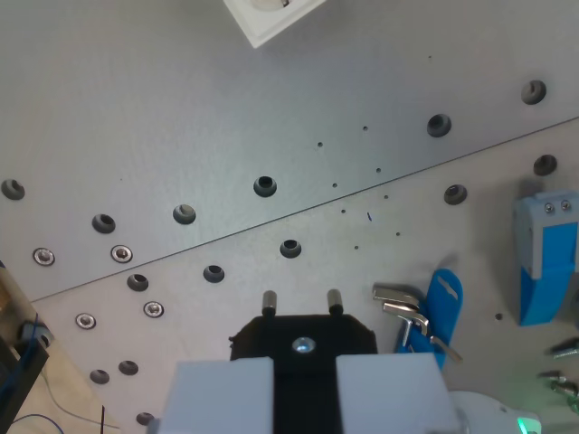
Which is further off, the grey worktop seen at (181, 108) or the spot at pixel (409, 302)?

spot at pixel (409, 302)

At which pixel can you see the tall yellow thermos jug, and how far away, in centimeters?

Not in view

